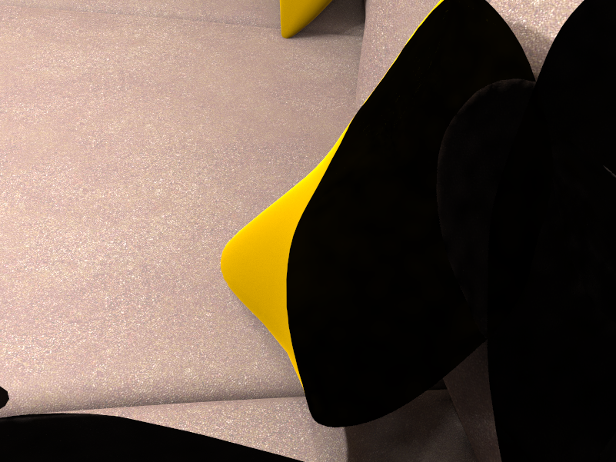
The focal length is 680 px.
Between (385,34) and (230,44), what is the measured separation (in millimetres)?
350

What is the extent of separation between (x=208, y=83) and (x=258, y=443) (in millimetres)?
771

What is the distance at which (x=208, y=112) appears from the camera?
130 centimetres

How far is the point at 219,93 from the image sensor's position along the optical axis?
1.35 m

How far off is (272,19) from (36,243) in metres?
0.90

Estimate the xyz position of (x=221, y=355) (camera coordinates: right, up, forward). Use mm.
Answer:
(-120, -174, 952)

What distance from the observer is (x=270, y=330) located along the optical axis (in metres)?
0.95

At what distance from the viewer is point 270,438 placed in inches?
34.5

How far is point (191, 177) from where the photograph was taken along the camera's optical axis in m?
1.16

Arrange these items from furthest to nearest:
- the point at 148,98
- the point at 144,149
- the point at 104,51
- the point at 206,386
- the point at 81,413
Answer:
the point at 104,51
the point at 148,98
the point at 144,149
the point at 206,386
the point at 81,413

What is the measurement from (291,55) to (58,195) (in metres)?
0.67

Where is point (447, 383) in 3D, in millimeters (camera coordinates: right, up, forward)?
(198, -217, 964)

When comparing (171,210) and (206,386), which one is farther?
(171,210)

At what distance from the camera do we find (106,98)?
127cm

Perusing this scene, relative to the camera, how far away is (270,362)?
963mm

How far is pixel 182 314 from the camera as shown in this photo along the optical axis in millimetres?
979

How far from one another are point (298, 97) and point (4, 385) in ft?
2.66

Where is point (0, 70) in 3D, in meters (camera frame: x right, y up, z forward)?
(-0.59, 0.31, 1.31)

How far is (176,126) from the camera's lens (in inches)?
49.0

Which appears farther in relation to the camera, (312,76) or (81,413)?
(312,76)

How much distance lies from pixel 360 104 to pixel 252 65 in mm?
247

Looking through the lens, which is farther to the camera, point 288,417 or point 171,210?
point 171,210

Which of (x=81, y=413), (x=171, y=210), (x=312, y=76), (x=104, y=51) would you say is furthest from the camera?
(x=312, y=76)
